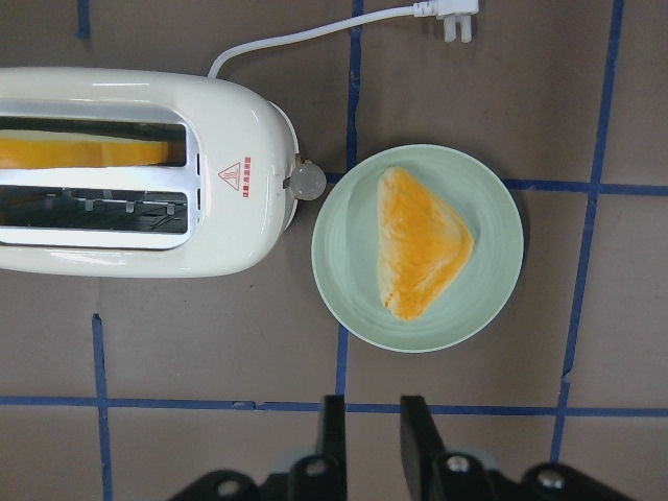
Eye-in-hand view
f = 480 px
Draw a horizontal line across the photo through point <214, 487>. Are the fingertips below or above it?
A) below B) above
B

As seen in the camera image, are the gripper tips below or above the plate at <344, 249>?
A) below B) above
A

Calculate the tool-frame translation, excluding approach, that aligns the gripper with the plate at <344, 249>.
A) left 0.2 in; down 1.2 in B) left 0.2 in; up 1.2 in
B

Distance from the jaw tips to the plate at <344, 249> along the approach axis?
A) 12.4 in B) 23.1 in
A

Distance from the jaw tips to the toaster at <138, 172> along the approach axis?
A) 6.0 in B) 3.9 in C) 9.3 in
A

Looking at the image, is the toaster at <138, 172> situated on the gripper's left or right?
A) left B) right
A

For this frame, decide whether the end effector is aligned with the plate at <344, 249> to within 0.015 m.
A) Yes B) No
B

